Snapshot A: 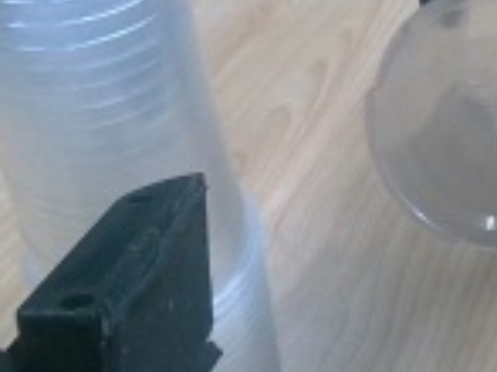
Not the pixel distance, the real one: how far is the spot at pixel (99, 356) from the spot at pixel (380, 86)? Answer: around 0.08 meters
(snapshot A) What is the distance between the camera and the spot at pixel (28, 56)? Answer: around 0.16 meters
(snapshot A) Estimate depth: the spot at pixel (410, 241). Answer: around 0.33 meters
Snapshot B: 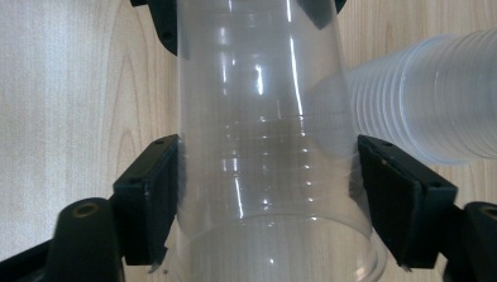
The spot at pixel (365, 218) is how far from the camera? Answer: around 0.09 meters
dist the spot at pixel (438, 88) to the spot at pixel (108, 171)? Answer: around 0.19 meters
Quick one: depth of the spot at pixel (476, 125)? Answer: around 0.12 meters
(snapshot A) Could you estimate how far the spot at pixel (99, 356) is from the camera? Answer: around 0.07 meters
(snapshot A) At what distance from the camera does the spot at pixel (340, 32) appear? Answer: around 0.47 meters
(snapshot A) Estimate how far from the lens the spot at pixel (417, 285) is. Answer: around 0.32 meters
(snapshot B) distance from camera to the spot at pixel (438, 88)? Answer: around 0.13 meters
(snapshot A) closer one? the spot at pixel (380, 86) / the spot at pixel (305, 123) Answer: the spot at pixel (380, 86)
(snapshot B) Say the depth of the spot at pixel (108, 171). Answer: around 0.17 meters
